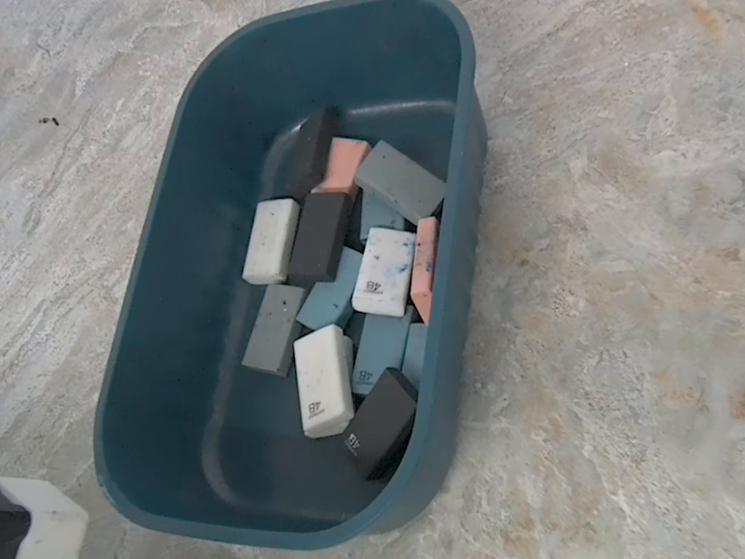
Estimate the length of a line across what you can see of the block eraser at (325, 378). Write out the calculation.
Real span ~ 4.8 cm
Edges: (320, 329), (331, 435)
Apparent span = sqrt((331 - 320)**2 + (435 - 329)**2) = 107 px
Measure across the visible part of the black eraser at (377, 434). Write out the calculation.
Real span ~ 4.5 cm
Edges: (360, 469), (406, 380)
Apparent span = sqrt((406 - 360)**2 + (469 - 380)**2) = 100 px
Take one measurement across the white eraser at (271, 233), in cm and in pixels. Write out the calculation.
Real span ~ 4.7 cm
Edges: (262, 283), (279, 199)
Apparent span = sqrt((279 - 262)**2 + (283 - 199)**2) = 86 px
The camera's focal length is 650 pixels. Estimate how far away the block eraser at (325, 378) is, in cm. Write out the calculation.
Depth = focal length * real span / apparent span = 650 * 4.8 / 107 = 29.2 cm
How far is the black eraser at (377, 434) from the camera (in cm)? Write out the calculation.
Depth = focal length * real span / apparent span = 650 * 4.5 / 100 = 29.2 cm
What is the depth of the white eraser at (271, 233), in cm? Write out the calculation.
Depth = focal length * real span / apparent span = 650 * 4.7 / 86 = 35.5 cm
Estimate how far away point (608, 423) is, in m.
0.281
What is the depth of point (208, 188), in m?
0.352
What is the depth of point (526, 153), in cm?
33.8
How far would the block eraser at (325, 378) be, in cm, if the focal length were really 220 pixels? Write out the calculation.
Depth = focal length * real span / apparent span = 220 * 4.8 / 107 = 9.9 cm
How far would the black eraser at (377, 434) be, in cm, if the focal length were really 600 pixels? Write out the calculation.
Depth = focal length * real span / apparent span = 600 * 4.5 / 100 = 27.0 cm
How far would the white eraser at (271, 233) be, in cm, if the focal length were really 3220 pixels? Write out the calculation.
Depth = focal length * real span / apparent span = 3220 * 4.7 / 86 = 176.0 cm
